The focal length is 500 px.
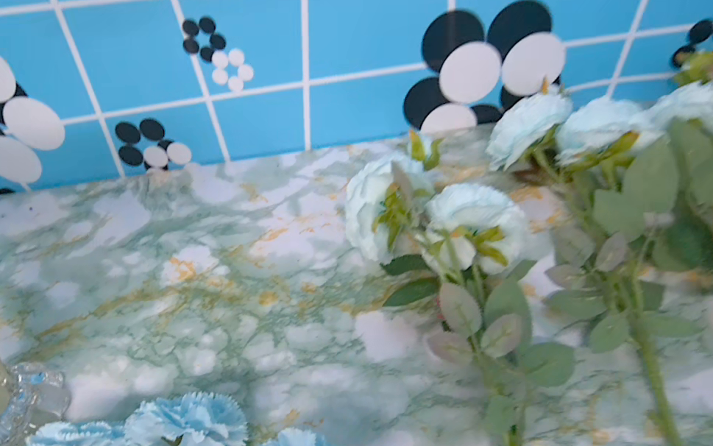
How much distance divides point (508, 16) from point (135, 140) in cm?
37.0

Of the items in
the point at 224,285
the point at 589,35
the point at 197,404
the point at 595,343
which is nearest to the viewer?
the point at 197,404

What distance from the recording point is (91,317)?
0.396m

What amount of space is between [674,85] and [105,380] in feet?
1.881

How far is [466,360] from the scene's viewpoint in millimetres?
304

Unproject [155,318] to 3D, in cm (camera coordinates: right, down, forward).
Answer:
(-16.6, 7.4, 39.0)

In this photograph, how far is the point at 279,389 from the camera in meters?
0.341

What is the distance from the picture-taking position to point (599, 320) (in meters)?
0.364

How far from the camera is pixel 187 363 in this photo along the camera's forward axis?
0.359 meters

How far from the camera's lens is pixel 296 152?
0.527 metres

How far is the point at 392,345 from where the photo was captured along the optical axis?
0.360 metres

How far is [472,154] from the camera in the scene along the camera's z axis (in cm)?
49.8

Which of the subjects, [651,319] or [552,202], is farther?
[552,202]

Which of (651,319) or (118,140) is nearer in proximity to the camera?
(651,319)

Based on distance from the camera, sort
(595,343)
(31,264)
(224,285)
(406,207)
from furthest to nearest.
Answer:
(31,264) > (224,285) > (406,207) > (595,343)

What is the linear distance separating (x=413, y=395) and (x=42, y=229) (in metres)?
0.400

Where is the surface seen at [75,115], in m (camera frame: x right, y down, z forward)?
(-0.279, -0.097, 0.479)

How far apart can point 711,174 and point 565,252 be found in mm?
111

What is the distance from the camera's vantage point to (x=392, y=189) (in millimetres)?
388

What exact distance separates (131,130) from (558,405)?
445 mm

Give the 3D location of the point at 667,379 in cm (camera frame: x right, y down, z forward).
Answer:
(20.1, 9.7, 33.1)

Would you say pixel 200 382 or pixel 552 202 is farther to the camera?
pixel 552 202

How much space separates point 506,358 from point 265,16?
326mm
